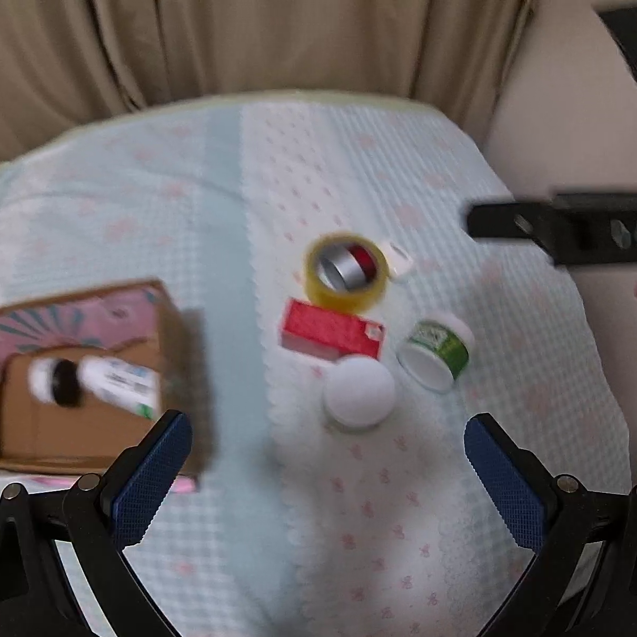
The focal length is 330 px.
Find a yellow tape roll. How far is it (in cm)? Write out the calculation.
Position in the image: (348, 302)
Edge pixels: (305, 262), (386, 283)
Apparent size = √((386 − 305)² + (283 − 262)²) = 84 px
Physical size ≈ 10.0 cm
Distance from the camera = focal length × physical size / apparent size = 330 × 10.0 / 84 = 39.3 cm
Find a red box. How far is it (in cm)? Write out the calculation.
Position in the image: (316, 331)
Edge pixels: (283, 322), (380, 348)
Apparent size = √((380 − 283)² + (348 − 322)²) = 100 px
Physical size ≈ 10.6 cm
Distance from the camera = focal length × physical size / apparent size = 330 × 10.6 / 100 = 35.0 cm
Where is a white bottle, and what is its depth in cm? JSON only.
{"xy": [120, 383], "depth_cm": 26.8}
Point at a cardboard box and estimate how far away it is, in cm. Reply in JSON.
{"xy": [85, 438], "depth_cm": 27.6}
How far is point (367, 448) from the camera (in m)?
0.320
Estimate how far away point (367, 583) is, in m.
0.249
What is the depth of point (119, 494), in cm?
6.4
